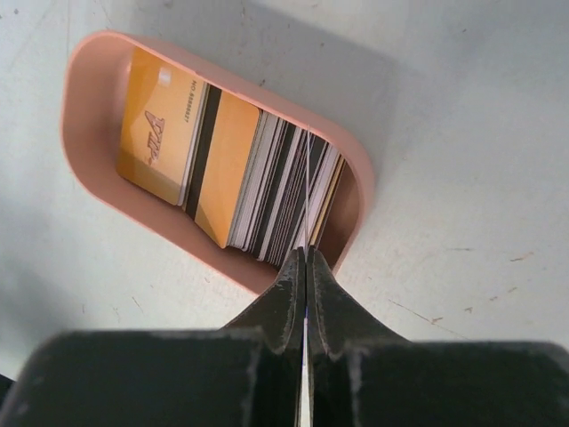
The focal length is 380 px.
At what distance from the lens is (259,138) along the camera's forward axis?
0.201 metres

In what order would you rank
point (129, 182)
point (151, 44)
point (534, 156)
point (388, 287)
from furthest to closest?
point (129, 182), point (388, 287), point (151, 44), point (534, 156)

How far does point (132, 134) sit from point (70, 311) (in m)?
0.204

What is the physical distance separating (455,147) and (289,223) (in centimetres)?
9.7

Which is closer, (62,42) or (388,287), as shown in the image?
(388,287)

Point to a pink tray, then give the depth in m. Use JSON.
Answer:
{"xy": [81, 116], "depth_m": 0.246}

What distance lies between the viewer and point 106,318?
348mm

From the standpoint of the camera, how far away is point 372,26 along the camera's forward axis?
19.4 centimetres

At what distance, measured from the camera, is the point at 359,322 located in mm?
79

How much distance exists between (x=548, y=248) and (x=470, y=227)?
40 millimetres

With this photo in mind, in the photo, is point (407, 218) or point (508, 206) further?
point (407, 218)

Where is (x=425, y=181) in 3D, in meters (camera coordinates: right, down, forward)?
(0.078, -0.018, 0.206)

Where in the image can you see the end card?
(309,221)

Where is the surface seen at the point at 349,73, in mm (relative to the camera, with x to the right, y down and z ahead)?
(36, -76, 206)

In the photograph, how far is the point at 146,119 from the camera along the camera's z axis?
0.248 meters

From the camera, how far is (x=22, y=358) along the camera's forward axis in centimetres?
42.3

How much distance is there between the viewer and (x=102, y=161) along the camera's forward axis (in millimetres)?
263

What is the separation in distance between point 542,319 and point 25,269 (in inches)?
16.60

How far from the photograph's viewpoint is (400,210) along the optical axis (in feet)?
0.710

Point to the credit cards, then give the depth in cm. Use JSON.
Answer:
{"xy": [197, 151], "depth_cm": 23.7}
